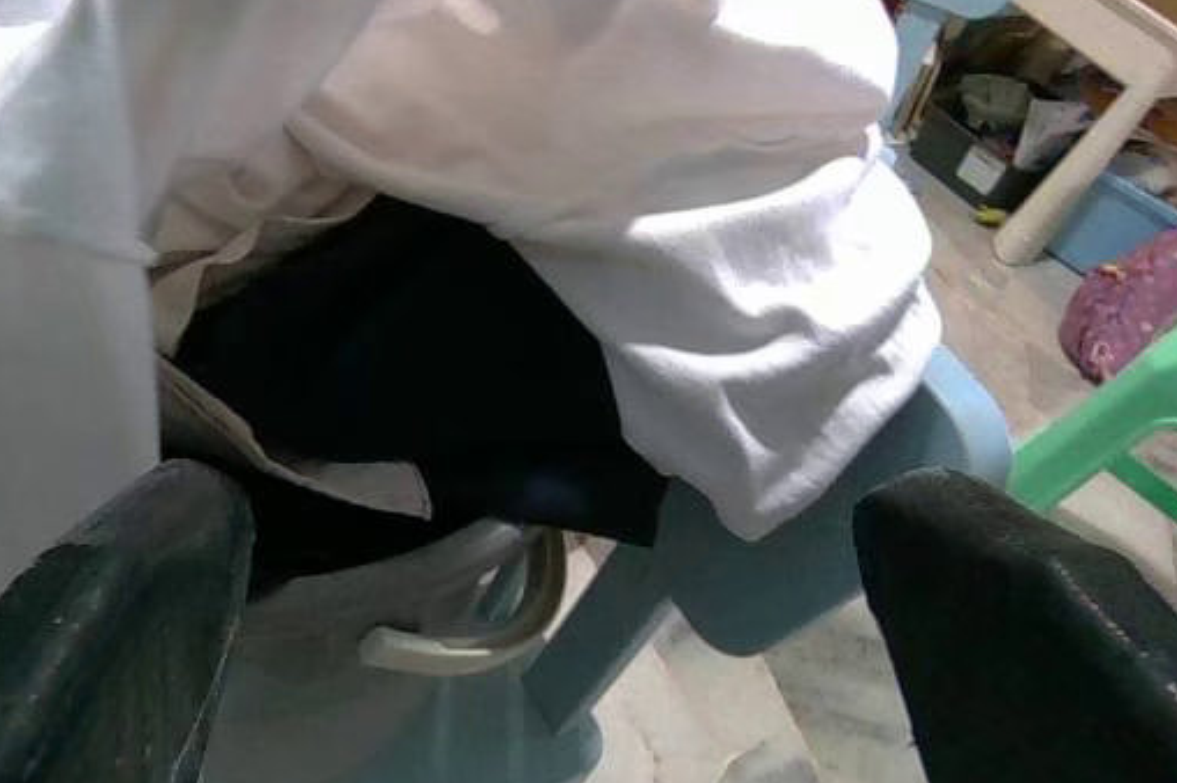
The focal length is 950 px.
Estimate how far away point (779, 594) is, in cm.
39.2
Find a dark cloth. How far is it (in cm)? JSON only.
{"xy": [1066, 698], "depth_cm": 6.9}
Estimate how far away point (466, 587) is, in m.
0.332
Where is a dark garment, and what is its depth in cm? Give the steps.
Location: (401, 339)
Edge pixels: (268, 275), (658, 497)
Apparent size = √((658 − 268)² + (497 − 275)²) = 449 px
True size ≈ 14.9 cm
Distance = focal length × true size / apparent size = 950 × 14.9 / 449 = 31.5 cm
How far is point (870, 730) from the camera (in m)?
0.965
